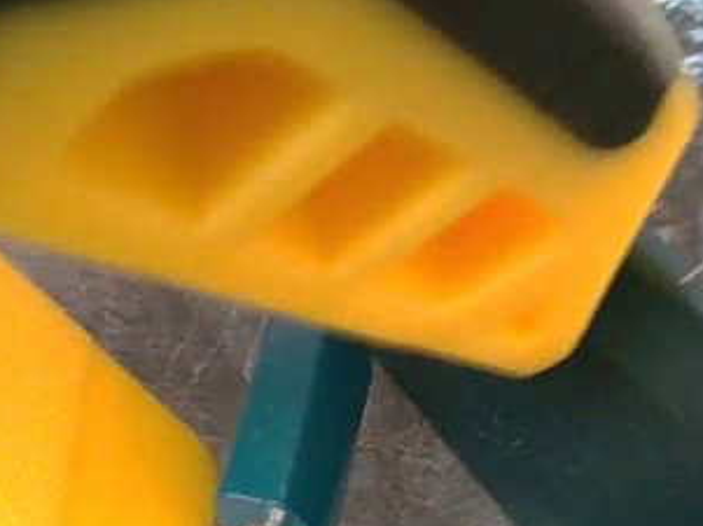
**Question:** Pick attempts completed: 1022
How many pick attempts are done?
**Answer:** 1022 pick attempts have been completed.

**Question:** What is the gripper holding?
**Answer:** It isn't clear that the gripper is holding anything in this photo.

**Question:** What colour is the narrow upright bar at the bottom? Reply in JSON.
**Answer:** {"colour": "teal"}

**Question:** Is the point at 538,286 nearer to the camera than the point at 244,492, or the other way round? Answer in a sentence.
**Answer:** Out of the point at 244,492 and the point at 538,286, closest to the camera is the point at 538,286.

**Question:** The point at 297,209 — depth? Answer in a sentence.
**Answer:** The point at 297,209 appears at a camera distance of 0.051 m.

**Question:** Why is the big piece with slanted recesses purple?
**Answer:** It isn't purple; the piece with slanted recesses is yellow.

